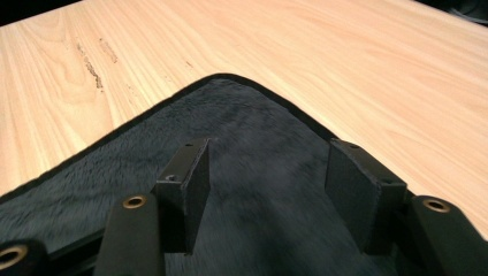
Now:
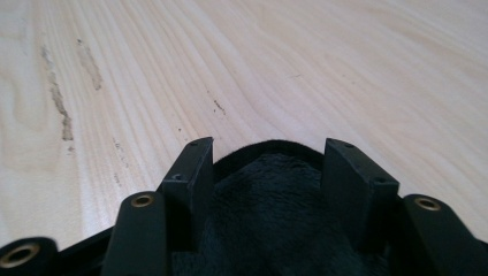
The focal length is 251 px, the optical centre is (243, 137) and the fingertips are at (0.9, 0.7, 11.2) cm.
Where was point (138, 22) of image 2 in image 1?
[138, 26]
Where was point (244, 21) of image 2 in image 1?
[206, 20]
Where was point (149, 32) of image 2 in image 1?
[145, 31]
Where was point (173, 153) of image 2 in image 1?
[162, 87]
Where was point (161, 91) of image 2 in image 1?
[154, 60]
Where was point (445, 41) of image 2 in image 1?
[330, 20]
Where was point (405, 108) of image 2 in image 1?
[298, 55]
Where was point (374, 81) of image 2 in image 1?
[283, 44]
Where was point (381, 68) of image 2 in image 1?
[288, 37]
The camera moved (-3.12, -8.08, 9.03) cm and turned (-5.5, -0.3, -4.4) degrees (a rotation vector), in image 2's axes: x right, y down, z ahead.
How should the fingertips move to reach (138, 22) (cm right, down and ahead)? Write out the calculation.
Match in image 1: (138, 26)
Lens distortion: small
With the camera's turn undone = (138, 26) rotated by (5.5, 0.3, 4.4) degrees = (144, -12)
Shift in y = -12 - 22 = -34 px
Pixels from centre = -12 - 137 = -149 px
Depth = (focal length * move down - pixels from centre * move ahead) / shift = (251 * (-8.08) - (-149) * 9.03) / (-34) = (-2028.08 - (-1345.47)) / (-34) = -682.61 / (-34) = 20.1 cm
Right of the camera = (x - centre x) * depth / focal length = (138 - 243) * 20.1 / 251 = -8.4 cm
Down from the camera = (y - centre y) * depth / focal length = (22 - 137) * 20.1 / 251 = -9.2 cm
Offset = (right, down, depth) - fingertips = (-8.4, -9.2, 20.1) - (0.9, 0.7, 11.2) = (-9.3, -9.9, 8.9) cm
Between the fingers? no
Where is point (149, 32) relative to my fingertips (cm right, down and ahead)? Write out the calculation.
Match in image 1: (145, 31)
Lens distortion: small
With the camera's turn undone = (145, 31) rotated by (5.5, 0.3, 4.4) degrees = (152, -6)
Shift in y = -6 - 32 = -38 px
Pixels from centre = -6 - 137 = -143 px
Depth = (focal length * move down - pixels from centre * move ahead) / shift = (251 * (-8.08) - (-143) * 9.03) / (-38) = (-2028.08 - (-1291.29)) / (-38) = -736.79 / (-38) = 19.4 cm
Right of the camera = (x - centre x) * depth / focal length = (149 - 243) * 19.4 / 251 = -7.3 cm
Down from the camera = (y - centre y) * depth / focal length = (32 - 137) * 19.4 / 251 = -8.1 cm
Offset = (right, down, depth) - fingertips = (-7.3, -8.1, 19.4) - (0.9, 0.7, 11.2) = (-8.2, -8.8, 8.2) cm
Between the fingers? no
